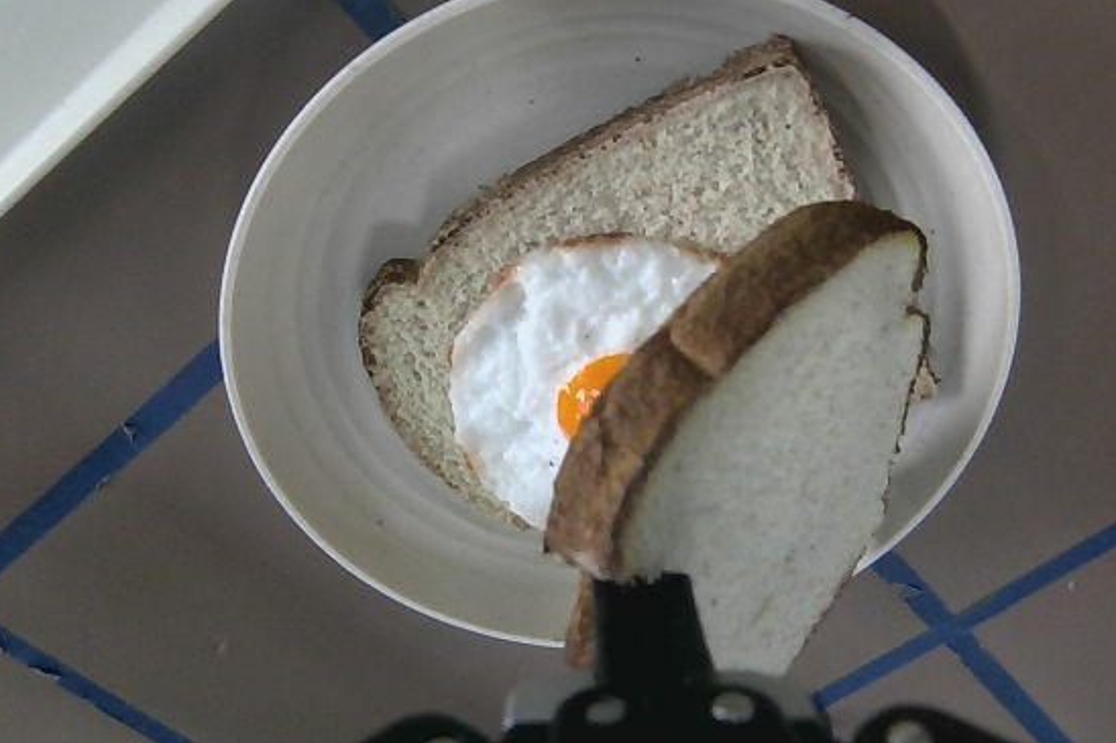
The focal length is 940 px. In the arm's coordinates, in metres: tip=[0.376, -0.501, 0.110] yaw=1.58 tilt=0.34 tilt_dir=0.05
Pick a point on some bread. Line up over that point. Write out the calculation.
Bread: at (732, 463)
Going straight down, the gripper lands at: (613, 385)
Error right in the image ≈ 0.014 m
Error up in the image ≈ 0.032 m, ignoring height (the point only appears below the landing spot because of the viewpoint)
Image right, in the arm's axes = (cos(yaw), sin(yaw)) = (cos(1.58), sin(1.58)) = (-0.009, 1.000)
Image up, in the arm's axes = (-sin(yaw), cos(yaw)) = (-1.000, -0.009)
Move = error right × image right + error up × image up = 0.014 × (-0.009, 1.000) + 0.032 × (-1.000, -0.009) = (-0.032, 0.014) m
Goal = tip + move = (0.376, -0.501) + (-0.032, 0.014) = (0.344, -0.487) m
Distance to move = √((-0.032)² + 0.014²) = 0.035 m
Lined up already (within 0.02 m)? 0.035 ≥ 0.02, so no
